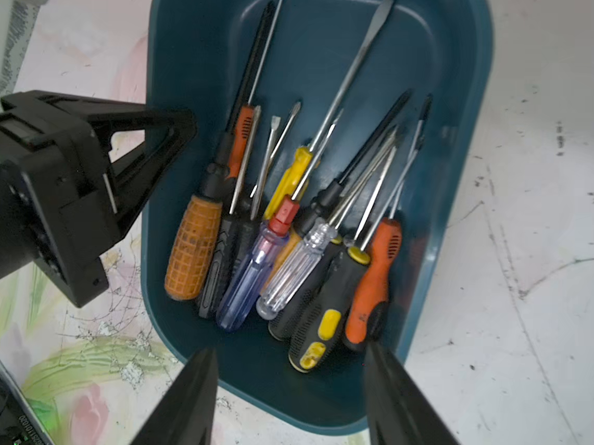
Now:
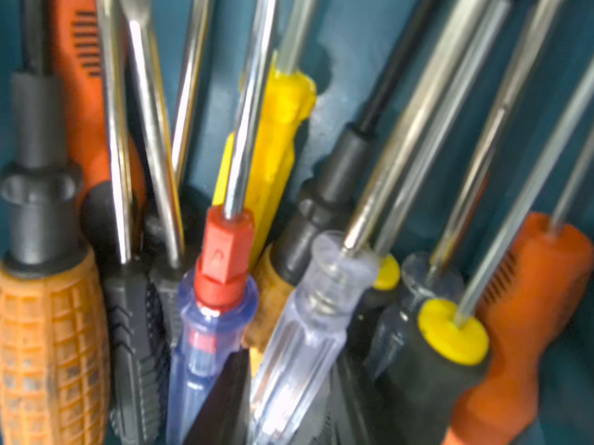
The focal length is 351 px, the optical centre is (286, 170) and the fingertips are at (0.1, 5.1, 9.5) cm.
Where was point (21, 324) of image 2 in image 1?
[196, 216]
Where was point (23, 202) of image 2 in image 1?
[212, 173]
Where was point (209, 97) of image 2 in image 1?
[279, 156]
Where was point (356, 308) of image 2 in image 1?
[325, 249]
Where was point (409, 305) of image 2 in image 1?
[344, 249]
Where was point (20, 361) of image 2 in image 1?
[191, 230]
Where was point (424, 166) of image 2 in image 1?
[357, 201]
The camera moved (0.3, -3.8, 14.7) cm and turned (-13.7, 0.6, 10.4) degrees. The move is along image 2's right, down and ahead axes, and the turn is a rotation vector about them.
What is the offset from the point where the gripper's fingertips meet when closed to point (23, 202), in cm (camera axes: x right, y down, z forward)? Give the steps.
In image 1: (212, 173)
Lens distortion: small
Without the rotation = (212, 173) rotated by (13.7, -0.6, -10.4) degrees = (201, 102)
Shift in x = 201 - 23 = 178 px
Pixels from centre = 201 - 286 = -85 px
Depth = (focal length · move right - pixels from centre · move ahead) / shift = (351 · 0.3 - (-85) · 14.7) / 178 = (105.3 - (-1249.5)) / 178 = 1354.8 / 178 = 7.6 cm
Right of the camera = (x - centre x) · depth / focal length = (23 - 286) · 7.6 / 351 = -5.7 cm
Down from the camera = (y - centre y) · depth / focal length = (202 - 170) · 7.6 / 351 = 0.7 cm
From the fingertips = (right, down, depth) - fingertips = (-5.7, 0.7, 7.6) - (0.1, 5.1, 9.5) = (-5.8, -4.4, -1.9) cm
Would the fingertips close on that exact spot? no
